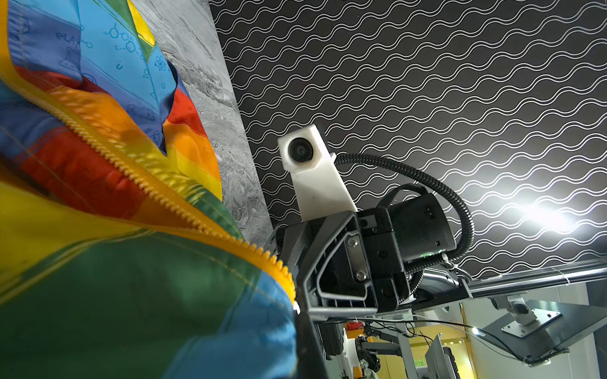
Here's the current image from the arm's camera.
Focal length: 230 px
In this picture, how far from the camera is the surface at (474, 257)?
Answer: 619 mm
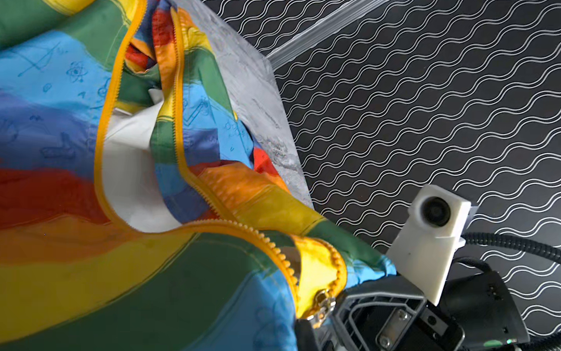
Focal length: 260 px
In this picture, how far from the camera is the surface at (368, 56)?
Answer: 716 mm
